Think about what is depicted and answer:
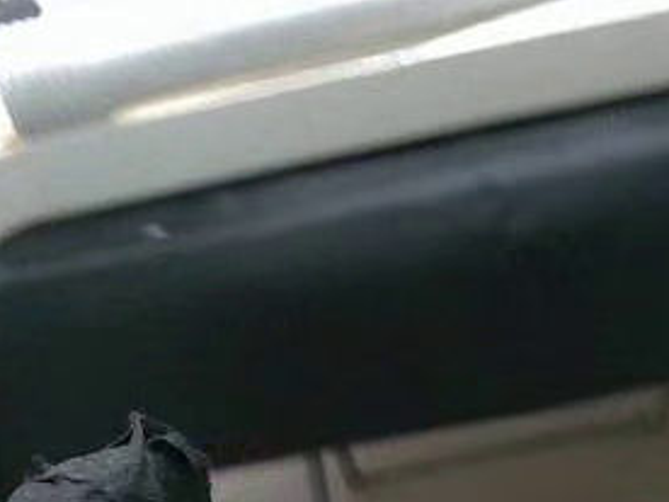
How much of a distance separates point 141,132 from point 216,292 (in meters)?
0.09

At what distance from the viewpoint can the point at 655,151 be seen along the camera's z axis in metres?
0.40

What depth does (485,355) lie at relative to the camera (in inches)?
16.15

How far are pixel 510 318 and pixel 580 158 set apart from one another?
0.07 meters

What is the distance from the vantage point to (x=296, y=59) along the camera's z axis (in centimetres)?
45.4

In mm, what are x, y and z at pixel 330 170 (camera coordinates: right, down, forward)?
(-1, -34, 444)

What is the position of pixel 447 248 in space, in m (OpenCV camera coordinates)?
(0.047, 0.000, 0.405)

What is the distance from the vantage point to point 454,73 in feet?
1.45

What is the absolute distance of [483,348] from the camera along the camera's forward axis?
1.343ft

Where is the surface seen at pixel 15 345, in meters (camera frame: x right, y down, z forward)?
(-0.137, 0.042, 0.439)

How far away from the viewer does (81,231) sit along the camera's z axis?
46.0 centimetres

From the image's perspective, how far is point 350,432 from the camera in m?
0.43

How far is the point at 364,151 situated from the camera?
454 millimetres

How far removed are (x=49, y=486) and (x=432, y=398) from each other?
0.34 m

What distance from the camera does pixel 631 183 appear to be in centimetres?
39.5

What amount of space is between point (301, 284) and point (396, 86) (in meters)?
0.10
